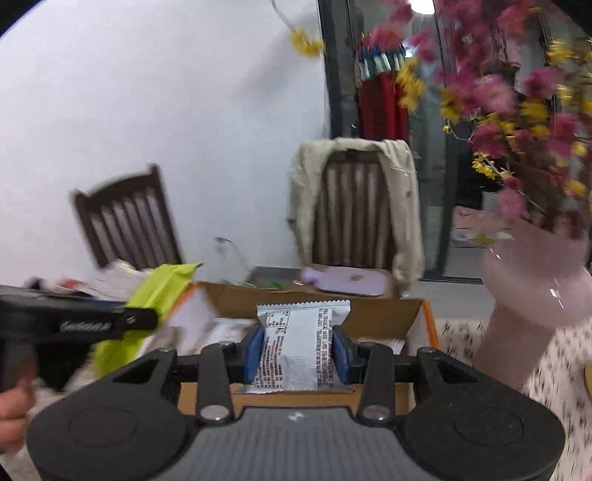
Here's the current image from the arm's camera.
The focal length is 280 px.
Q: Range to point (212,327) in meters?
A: 0.403 m
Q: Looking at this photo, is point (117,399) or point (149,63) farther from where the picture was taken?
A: point (149,63)
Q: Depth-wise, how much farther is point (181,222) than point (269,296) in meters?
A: 0.797 m
